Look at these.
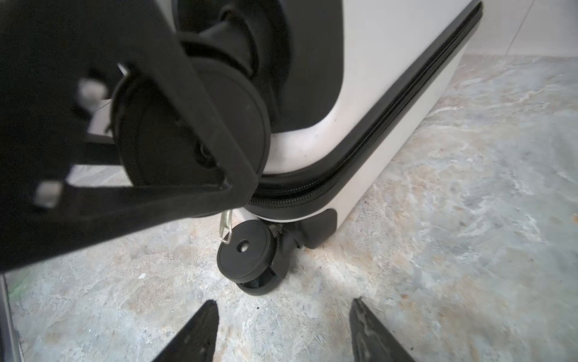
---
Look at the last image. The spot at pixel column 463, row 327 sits 15.7 cm from the camera.
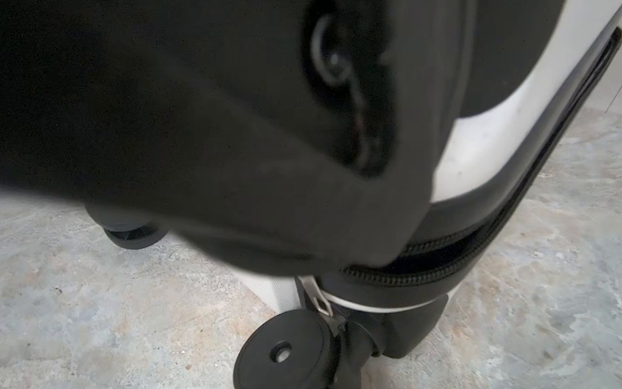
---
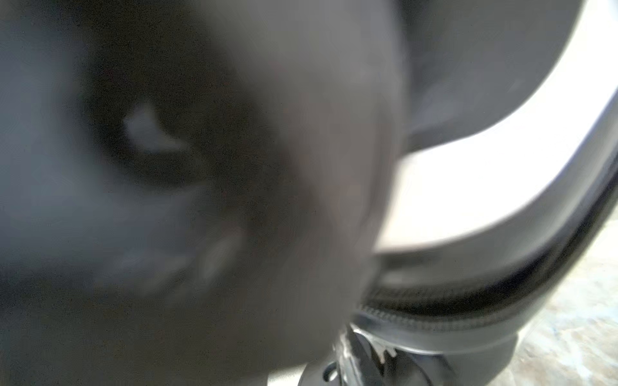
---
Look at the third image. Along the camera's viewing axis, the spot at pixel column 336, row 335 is 7.5 cm out.
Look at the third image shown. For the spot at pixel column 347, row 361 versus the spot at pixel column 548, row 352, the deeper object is the spot at pixel column 548, row 352.
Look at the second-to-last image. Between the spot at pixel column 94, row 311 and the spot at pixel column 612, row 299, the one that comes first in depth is the spot at pixel column 612, row 299.
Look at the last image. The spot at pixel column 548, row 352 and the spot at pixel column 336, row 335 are 16.0 cm apart.
